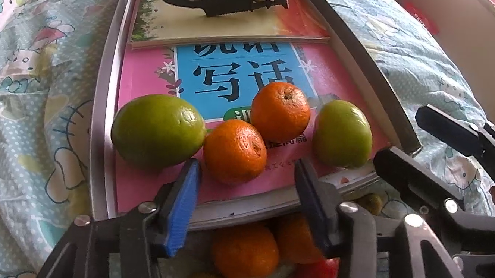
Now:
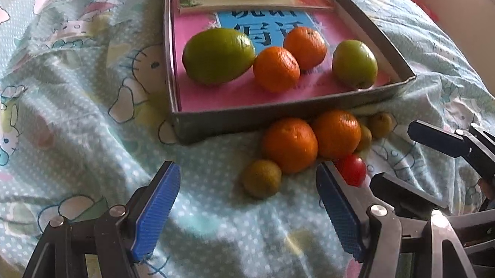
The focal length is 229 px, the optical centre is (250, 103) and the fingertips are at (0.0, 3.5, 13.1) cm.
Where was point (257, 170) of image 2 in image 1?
out of view
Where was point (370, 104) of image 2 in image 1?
[356, 190]
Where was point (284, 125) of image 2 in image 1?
[235, 242]
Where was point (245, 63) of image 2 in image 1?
[189, 150]
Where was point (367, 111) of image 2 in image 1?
[352, 196]
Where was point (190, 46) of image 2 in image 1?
[119, 120]
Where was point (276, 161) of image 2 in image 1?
[224, 276]
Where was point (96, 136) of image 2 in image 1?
[28, 232]
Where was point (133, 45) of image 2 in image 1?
[71, 98]
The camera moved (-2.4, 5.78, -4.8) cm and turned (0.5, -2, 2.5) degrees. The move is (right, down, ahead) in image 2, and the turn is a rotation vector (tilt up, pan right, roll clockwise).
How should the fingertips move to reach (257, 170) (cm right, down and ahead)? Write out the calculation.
Same point in image 1: out of view, so can't triangulate
Depth by eye ≈ 13.8 cm
Right of the camera ≈ 0.5 cm
Down from the camera ≈ 4.2 cm
Offset = (right, down, depth) - fingertips = (0.5, 4.2, 13.8) - (0.0, 3.5, 13.1) = (0.5, 0.7, 0.7) cm
Between the fingers? maybe
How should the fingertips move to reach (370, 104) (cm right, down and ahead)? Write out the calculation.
Same point in image 1: (356, 190)
Lens distortion: too large to triangulate
Depth by eye ≈ 19.0 cm
Right of the camera ≈ 11.1 cm
Down from the camera ≈ 0.1 cm
Offset = (right, down, depth) - fingertips = (11.1, 0.1, 19.0) - (0.0, 3.5, 13.1) = (11.1, -3.4, 5.9) cm
Between the fingers? no
